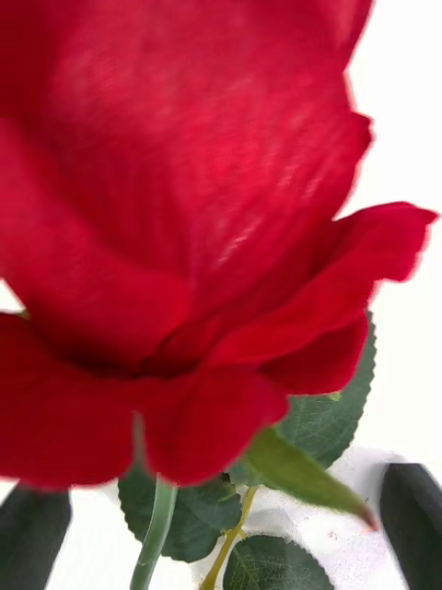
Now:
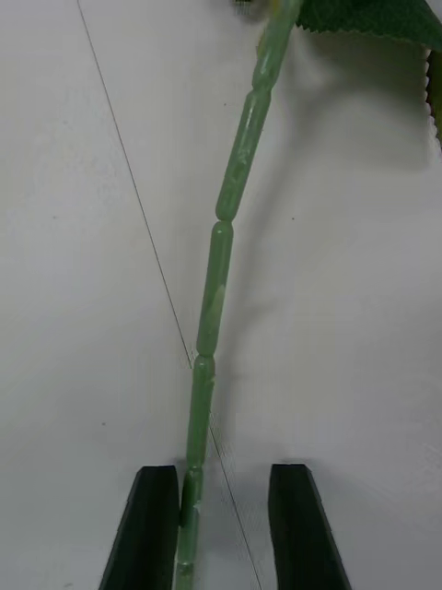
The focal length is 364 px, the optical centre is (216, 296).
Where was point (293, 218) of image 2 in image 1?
out of view
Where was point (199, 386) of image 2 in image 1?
out of view
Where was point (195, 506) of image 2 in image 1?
out of view
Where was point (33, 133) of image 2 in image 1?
out of view
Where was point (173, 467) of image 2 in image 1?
out of view
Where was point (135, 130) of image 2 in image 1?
out of view
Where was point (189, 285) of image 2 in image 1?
out of view
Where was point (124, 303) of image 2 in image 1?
out of view
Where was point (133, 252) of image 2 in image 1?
out of view
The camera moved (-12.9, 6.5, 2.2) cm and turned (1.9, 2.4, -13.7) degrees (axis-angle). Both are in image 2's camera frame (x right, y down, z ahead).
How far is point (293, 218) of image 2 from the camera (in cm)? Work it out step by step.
Match in image 1: out of view, so can't triangulate
Estimated depth ≈ 9.6 cm
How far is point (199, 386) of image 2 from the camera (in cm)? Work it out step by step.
Match in image 1: out of view, so can't triangulate
Estimated depth ≈ 10.2 cm
